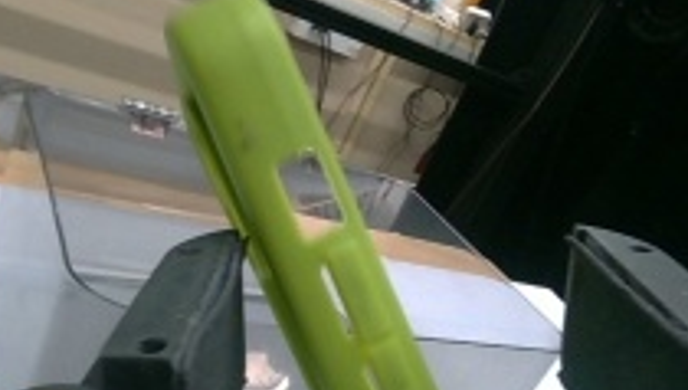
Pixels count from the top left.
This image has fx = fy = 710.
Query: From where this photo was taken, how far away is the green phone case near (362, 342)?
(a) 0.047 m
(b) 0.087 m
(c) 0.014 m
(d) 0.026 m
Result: b
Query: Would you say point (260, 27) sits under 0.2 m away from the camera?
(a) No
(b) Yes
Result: b
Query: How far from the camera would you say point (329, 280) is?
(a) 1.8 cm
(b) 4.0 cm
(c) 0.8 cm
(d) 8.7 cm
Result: d
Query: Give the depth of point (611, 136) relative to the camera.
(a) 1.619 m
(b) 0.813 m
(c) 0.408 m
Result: a
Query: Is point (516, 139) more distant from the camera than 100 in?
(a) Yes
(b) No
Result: b
